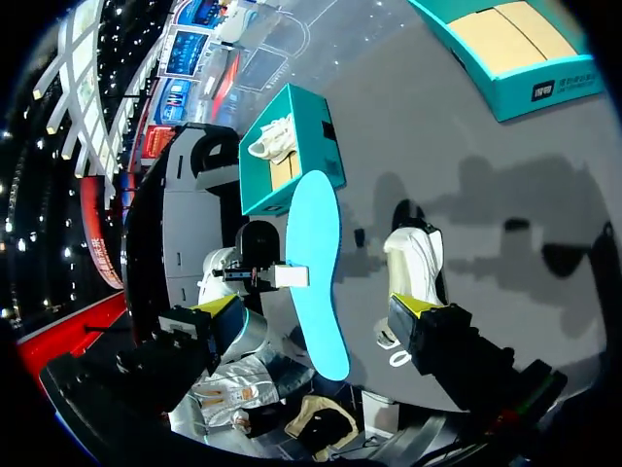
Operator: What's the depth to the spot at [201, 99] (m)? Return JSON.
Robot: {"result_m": 5.04}
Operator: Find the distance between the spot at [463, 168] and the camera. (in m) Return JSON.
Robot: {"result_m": 0.30}
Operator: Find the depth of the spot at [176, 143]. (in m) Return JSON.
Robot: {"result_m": 2.21}
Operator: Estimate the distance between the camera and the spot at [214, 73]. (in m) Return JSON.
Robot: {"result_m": 4.43}
